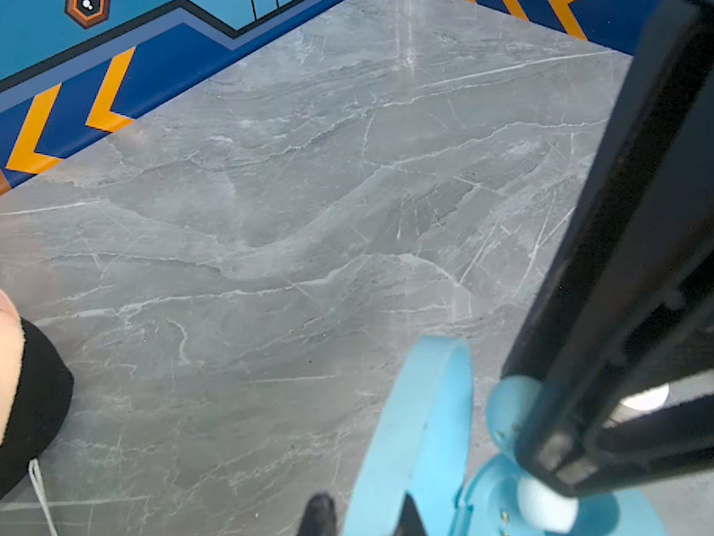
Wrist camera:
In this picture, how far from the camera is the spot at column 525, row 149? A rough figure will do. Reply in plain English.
The spot at column 525, row 149 has a depth from the camera of 52 centimetres.

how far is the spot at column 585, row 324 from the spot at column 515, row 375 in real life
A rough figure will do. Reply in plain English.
A string stretched from the spot at column 515, row 375 to the spot at column 585, row 324 would measure 3 centimetres.

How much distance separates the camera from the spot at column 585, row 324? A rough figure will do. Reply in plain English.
Measured from the camera, the spot at column 585, row 324 is 10 centimetres away.

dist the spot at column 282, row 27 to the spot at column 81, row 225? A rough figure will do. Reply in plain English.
The 3D distance between the spot at column 282, row 27 and the spot at column 81, row 225 comes to 37 centimetres.

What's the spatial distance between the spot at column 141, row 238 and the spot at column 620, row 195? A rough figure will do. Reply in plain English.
Measured in 3D, the distance from the spot at column 141, row 238 to the spot at column 620, row 195 is 44 centimetres.

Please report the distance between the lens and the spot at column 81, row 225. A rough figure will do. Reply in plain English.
The spot at column 81, row 225 has a depth from the camera of 49 centimetres.

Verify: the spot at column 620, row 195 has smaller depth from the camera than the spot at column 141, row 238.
yep

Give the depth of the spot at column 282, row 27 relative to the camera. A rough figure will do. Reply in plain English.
The camera sees the spot at column 282, row 27 at a depth of 71 centimetres.

